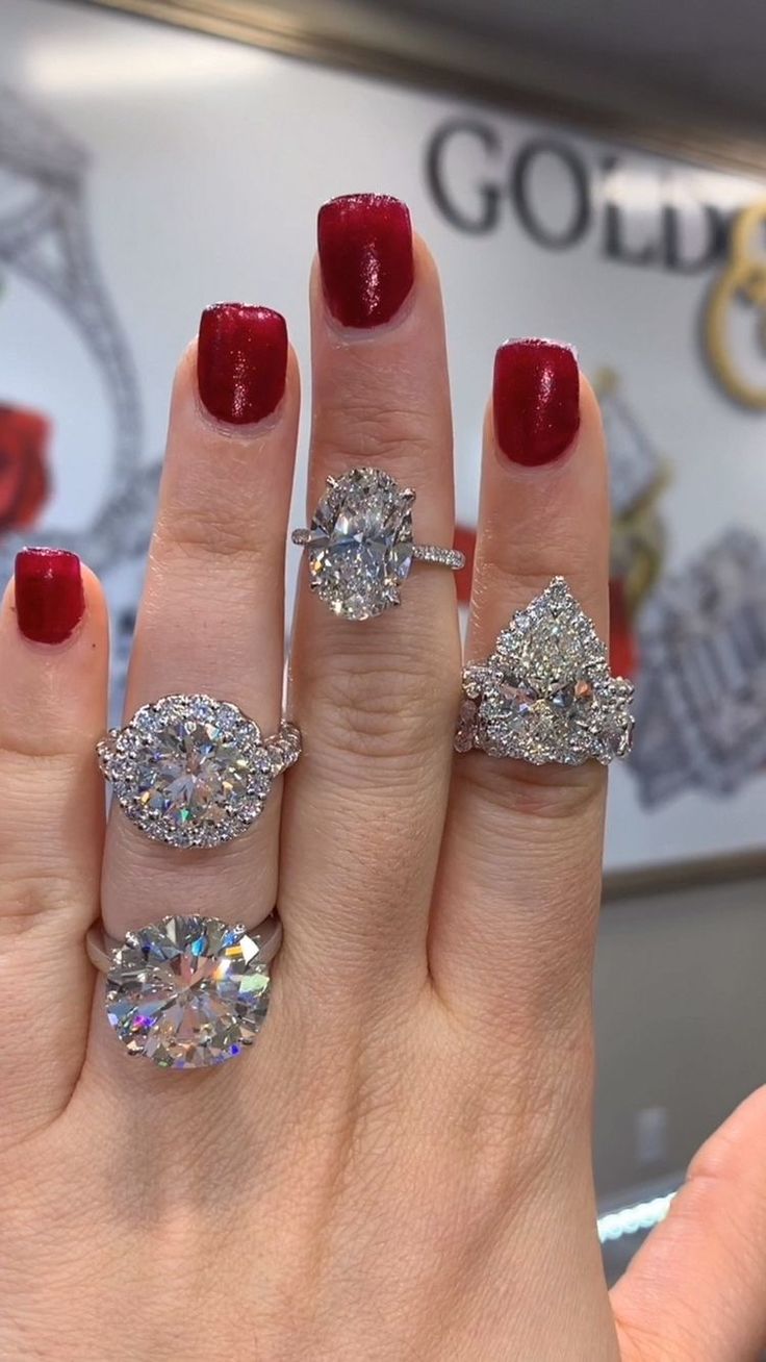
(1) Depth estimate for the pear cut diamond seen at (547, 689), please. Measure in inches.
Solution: 5 inches.
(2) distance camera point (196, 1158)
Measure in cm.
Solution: 14 centimeters.
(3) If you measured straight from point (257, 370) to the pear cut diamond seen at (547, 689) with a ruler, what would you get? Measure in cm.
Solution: 4 centimeters.
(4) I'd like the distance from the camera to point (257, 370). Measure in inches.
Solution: 5 inches.
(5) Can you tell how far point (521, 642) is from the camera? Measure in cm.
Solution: 13 centimeters.
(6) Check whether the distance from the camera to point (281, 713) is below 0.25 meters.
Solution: Yep.
